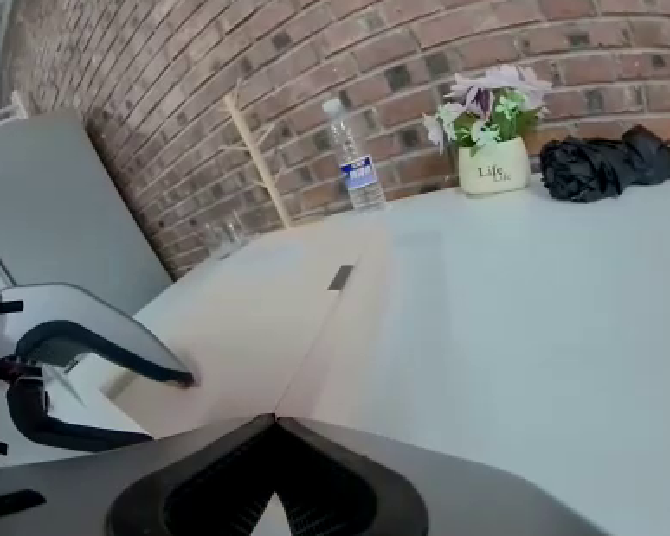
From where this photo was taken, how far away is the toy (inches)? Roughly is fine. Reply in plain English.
I can't tell, because I don't see any toy.
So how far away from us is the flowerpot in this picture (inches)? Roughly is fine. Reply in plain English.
About 15 inches.
